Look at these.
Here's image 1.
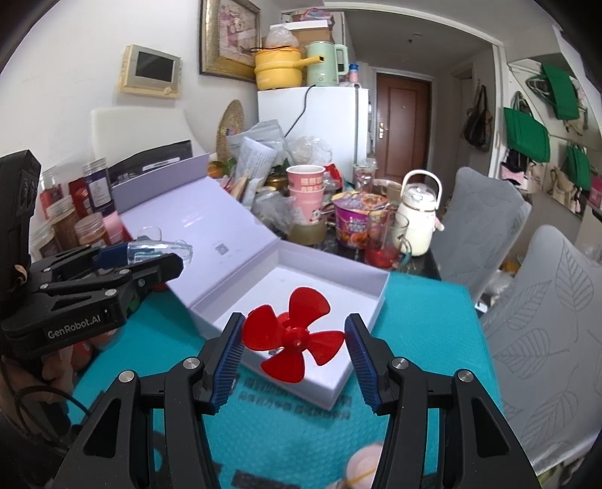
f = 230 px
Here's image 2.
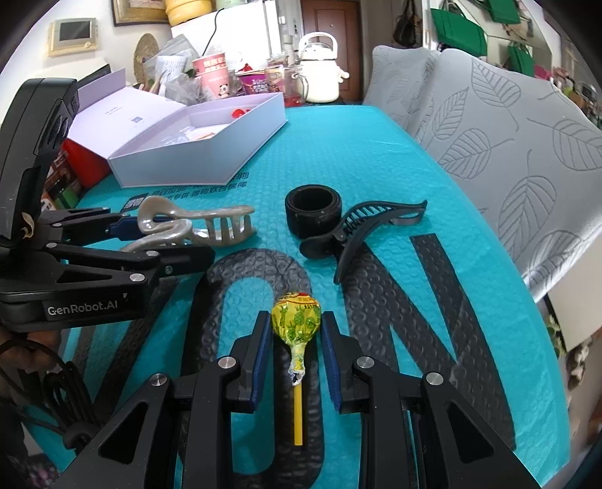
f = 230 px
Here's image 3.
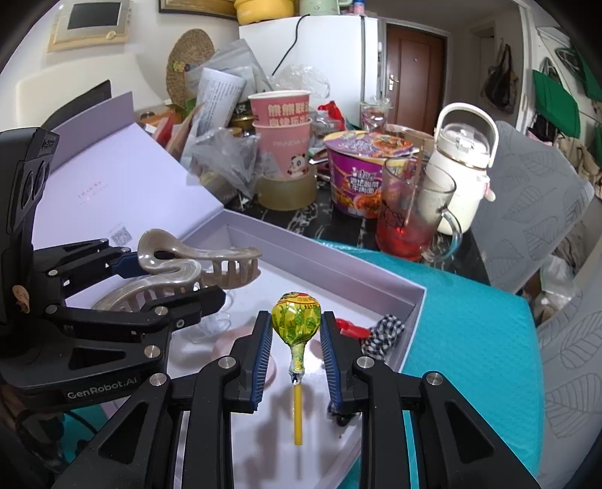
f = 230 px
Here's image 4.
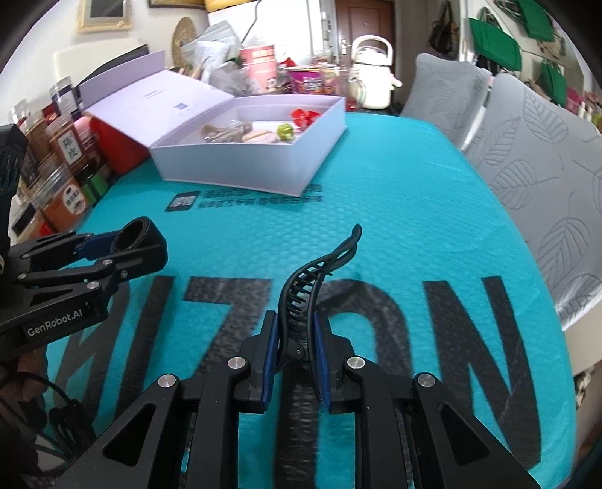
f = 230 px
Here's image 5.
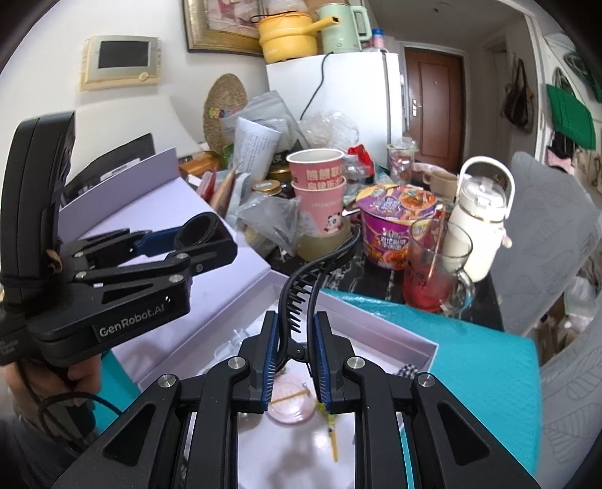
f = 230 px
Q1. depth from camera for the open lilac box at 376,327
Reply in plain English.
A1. Measured from the camera, the open lilac box at 376,327 is 224 mm away.

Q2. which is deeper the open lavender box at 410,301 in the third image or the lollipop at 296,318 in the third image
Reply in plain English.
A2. Of the open lavender box at 410,301 in the third image and the lollipop at 296,318 in the third image, the more distant from the viewpoint is the open lavender box.

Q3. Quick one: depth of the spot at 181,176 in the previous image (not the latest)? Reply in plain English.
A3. Seen from the camera, the spot at 181,176 in the previous image (not the latest) lies at a depth of 278 mm.

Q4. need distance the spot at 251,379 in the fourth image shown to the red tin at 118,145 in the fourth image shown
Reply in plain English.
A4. The direct distance between the spot at 251,379 in the fourth image shown and the red tin at 118,145 in the fourth image shown works out to 480 mm.

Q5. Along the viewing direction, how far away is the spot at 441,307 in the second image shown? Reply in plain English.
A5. The range from the camera to the spot at 441,307 in the second image shown is 125 mm.

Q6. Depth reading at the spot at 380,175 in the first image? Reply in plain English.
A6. Looking through the camera, the spot at 380,175 in the first image is about 3584 mm away.

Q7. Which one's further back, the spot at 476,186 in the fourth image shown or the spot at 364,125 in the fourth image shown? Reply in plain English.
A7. Between the spot at 364,125 in the fourth image shown and the spot at 476,186 in the fourth image shown, the one that lies farther from the camera is the spot at 364,125 in the fourth image shown.

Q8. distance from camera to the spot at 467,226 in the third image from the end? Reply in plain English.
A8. The depth of the spot at 467,226 in the third image from the end is 284 mm.

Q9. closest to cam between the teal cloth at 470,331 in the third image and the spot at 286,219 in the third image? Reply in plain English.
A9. Comparing the teal cloth at 470,331 in the third image with the spot at 286,219 in the third image, the nearer to the camera is the teal cloth at 470,331 in the third image.

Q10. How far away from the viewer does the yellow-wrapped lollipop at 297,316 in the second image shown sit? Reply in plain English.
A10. Judging by eye, the yellow-wrapped lollipop at 297,316 in the second image shown is 106 mm from the camera.

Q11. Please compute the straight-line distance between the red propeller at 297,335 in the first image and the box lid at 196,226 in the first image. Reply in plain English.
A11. The estimated distance from the box lid at 196,226 in the first image to the red propeller at 297,335 in the first image is 338 mm.

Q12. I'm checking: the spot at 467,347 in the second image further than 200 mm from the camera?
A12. nope

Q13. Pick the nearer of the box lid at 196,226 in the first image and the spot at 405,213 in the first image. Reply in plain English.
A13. Of the box lid at 196,226 in the first image and the spot at 405,213 in the first image, the camera is closer to the box lid at 196,226 in the first image.

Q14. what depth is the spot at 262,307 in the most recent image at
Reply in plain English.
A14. The distance between the lens and the spot at 262,307 in the most recent image is 309 mm.

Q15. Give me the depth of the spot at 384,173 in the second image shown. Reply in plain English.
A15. The spot at 384,173 in the second image shown sits 225 mm from the camera.

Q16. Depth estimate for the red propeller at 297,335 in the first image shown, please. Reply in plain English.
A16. The red propeller at 297,335 in the first image shown is at a depth of 108 mm.

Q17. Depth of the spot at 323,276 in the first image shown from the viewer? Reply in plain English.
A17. The spot at 323,276 in the first image shown is at a depth of 428 mm.

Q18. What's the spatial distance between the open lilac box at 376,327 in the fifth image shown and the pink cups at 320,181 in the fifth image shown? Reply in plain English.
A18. The real-world distance between the open lilac box at 376,327 in the fifth image shown and the pink cups at 320,181 in the fifth image shown is approximately 212 mm.

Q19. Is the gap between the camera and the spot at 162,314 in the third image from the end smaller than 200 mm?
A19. yep

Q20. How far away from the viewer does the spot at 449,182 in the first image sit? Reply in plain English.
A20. The depth at the spot at 449,182 in the first image is 2487 mm.

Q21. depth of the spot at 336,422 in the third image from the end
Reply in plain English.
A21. The depth at the spot at 336,422 in the third image from the end is 141 mm.

